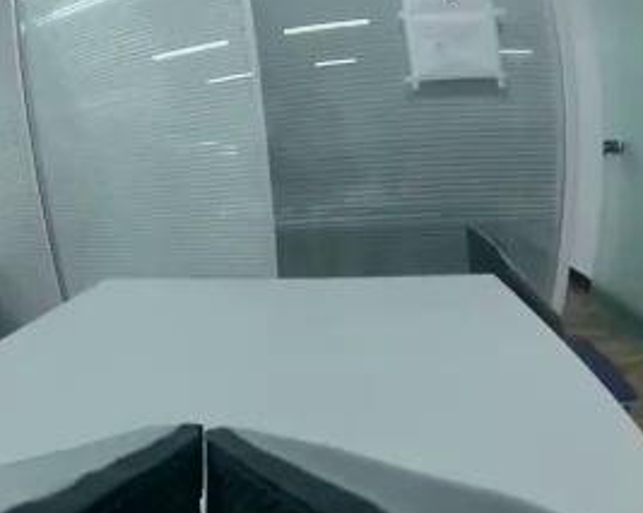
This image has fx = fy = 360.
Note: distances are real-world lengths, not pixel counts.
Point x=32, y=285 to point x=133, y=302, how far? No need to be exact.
roughly 1310 millimetres
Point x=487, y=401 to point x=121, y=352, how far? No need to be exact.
roughly 536 millimetres
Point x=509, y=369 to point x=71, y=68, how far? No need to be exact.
roughly 1745 millimetres
